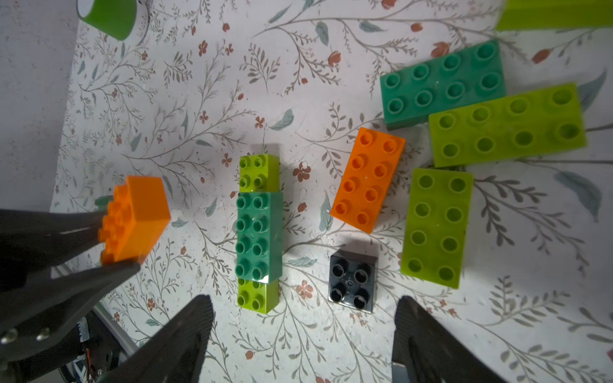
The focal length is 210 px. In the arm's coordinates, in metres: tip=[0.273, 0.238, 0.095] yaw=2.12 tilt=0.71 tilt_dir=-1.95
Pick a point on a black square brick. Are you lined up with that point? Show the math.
Black square brick: pixel (351, 286)
Where the gripper would land if lowered vertically: (346, 272)
Error right in the picture: about 0.003 m
Error up in the picture: about -0.010 m
Picture right, in the arm's axes = (cos(yaw), sin(yaw)) = (cos(2.12), sin(2.12)) = (-0.522, 0.853)
Picture up, in the arm's axes = (-sin(yaw), cos(yaw)) = (-0.853, -0.522)
Move = error right * picture right + error up * picture up = 0.003 * (-0.522, 0.853) + (-0.010) * (-0.853, -0.522) = (0.007, 0.008) m
New position = tip + move = (0.273, 0.238) + (0.007, 0.008) = (0.280, 0.246) m
Distance to move = sqrt(0.007^2 + 0.008^2) = 0.011 m
Lined up (within 0.02 m)? 0.011 < 0.02, so yes
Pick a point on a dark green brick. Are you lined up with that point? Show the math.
Dark green brick: pixel (259, 232)
Where the gripper would land if lowered vertically: (346, 272)
Error right in the picture: about -0.058 m
Error up in the picture: about 0.024 m
Picture right, in the arm's axes = (cos(yaw), sin(yaw)) = (cos(2.12), sin(2.12)) = (-0.522, 0.853)
Picture up, in the arm's axes = (-sin(yaw), cos(yaw)) = (-0.853, -0.522)
Move = error right * picture right + error up * picture up = -0.058 * (-0.522, 0.853) + 0.024 * (-0.853, -0.522) = (0.010, -0.062) m
New position = tip + move = (0.273, 0.238) + (0.010, -0.062) = (0.283, 0.176) m
Distance to move = sqrt(0.010^2 + (-0.062)^2) = 0.063 m
Lined up (within 0.02 m)? 0.063 >= 0.02, so no
